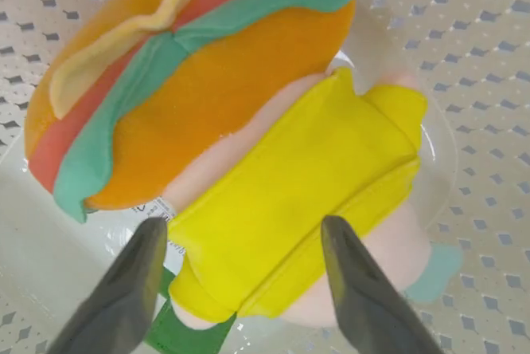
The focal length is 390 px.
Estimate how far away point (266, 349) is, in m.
0.250
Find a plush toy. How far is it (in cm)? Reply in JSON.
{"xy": [190, 112], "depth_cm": 12.1}
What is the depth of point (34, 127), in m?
0.128
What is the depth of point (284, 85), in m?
0.126
